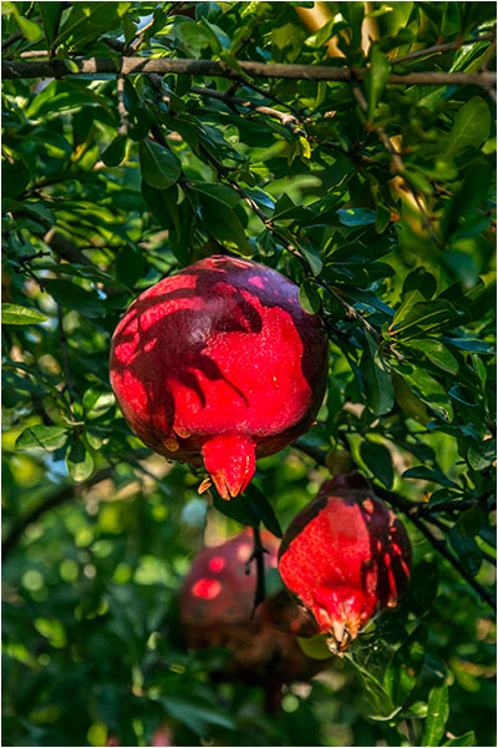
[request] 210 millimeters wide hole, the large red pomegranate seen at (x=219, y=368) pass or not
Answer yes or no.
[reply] Yes.
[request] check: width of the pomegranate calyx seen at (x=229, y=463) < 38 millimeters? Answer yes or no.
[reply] Yes.
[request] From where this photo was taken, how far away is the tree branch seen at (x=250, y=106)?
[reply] It's 618 millimeters away.
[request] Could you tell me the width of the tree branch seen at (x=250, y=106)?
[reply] Maybe 3 millimeters.
